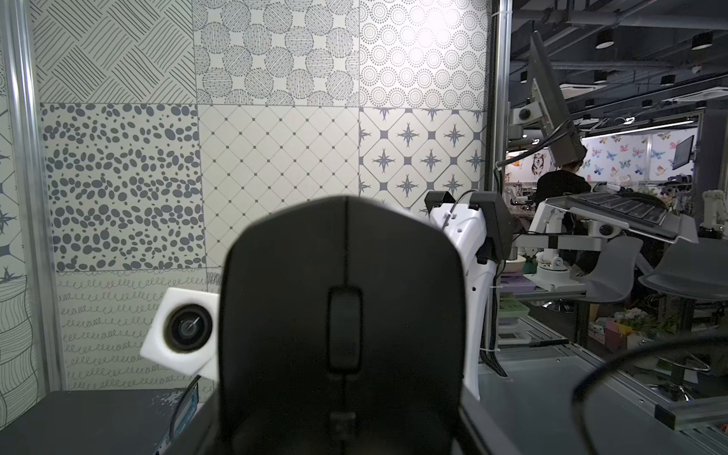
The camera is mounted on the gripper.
Please tell me whether the spot at pixel column 661, row 428 or the spot at pixel column 99, row 411 is farther from the camera.
the spot at pixel column 661, row 428
Can you tell if the spot at pixel column 207, row 42 is more than 800 millimetres away from the camera? Reply YES or NO.
NO
Estimate the distance between the camera and the spot at pixel column 403, row 175. (Unit: millimeters)
712 millimetres
Could you estimate how far the spot at pixel column 111, row 399 is from the camera? (Unit: millimeters)
545 millimetres
Determine whether the spot at pixel column 352, row 85 is located at a distance greater than 1000 millimetres from the camera. Reply YES or NO.
NO
How far off is the spot at pixel column 327, row 136 from whoever took this picture? (Unit: millimeters)
661 millimetres
